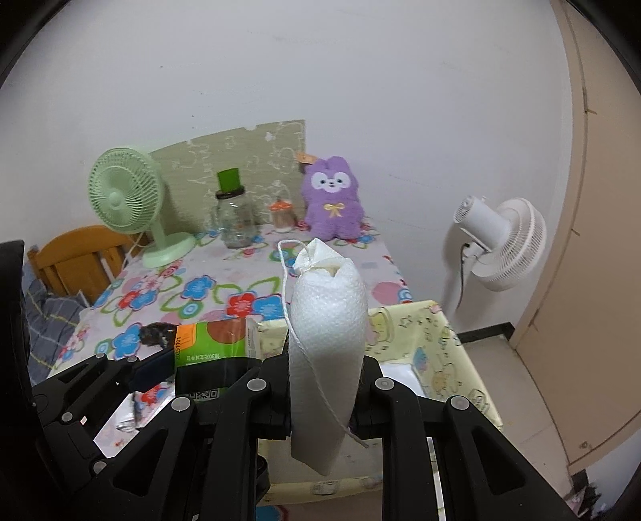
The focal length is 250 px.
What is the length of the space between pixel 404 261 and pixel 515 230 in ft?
1.26

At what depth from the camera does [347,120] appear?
0.54m

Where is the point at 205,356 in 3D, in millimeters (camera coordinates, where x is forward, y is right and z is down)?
(129, -66, 48)

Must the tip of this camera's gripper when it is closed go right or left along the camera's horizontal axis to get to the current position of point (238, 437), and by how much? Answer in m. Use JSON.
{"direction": "left", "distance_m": 0.023}

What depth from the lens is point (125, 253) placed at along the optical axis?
698 millimetres

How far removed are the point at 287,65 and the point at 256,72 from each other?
0.265 feet

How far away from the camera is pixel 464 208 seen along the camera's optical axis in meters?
0.56

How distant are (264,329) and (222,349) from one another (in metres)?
0.09

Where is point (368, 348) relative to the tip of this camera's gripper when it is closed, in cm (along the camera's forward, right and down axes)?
(12.2, 5.2, 4.2)

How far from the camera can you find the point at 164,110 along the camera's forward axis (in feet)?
1.55

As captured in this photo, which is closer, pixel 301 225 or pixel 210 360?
pixel 210 360

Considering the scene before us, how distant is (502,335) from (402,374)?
4.269ft

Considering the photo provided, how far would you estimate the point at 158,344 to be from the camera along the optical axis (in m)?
0.33

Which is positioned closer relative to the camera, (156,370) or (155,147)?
(156,370)

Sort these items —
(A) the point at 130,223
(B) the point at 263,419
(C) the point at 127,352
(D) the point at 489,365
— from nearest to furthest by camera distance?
(B) the point at 263,419
(C) the point at 127,352
(A) the point at 130,223
(D) the point at 489,365

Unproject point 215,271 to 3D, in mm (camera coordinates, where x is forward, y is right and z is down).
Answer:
(496, -219, -7)

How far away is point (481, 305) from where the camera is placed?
0.97 meters

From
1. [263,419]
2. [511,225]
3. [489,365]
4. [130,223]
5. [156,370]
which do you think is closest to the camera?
[263,419]

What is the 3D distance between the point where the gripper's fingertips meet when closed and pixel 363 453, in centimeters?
15.5

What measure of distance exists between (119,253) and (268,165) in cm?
62.5

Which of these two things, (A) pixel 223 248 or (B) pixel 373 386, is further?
(A) pixel 223 248

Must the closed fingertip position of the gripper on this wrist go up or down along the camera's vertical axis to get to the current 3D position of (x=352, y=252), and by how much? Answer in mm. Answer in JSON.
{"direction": "up", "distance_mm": 84}

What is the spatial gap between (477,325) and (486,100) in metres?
1.02

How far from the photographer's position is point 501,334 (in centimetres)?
110.4

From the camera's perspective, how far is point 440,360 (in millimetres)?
204

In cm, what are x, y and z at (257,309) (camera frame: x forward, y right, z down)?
(39.0, -9.9, 5.6)

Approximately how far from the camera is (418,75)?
0.46 metres
